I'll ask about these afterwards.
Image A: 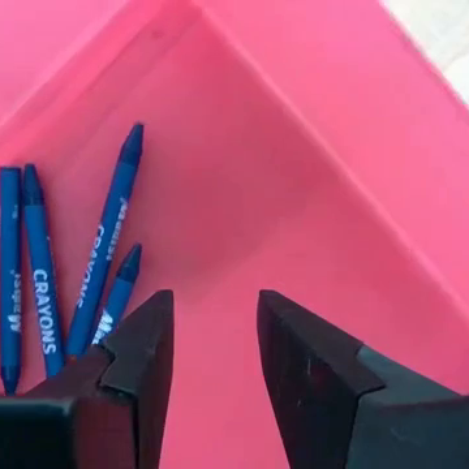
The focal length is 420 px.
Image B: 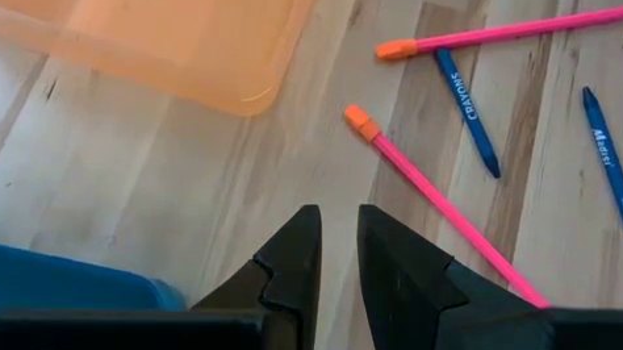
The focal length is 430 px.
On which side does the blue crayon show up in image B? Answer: right
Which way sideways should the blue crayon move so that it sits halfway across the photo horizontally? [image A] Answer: right
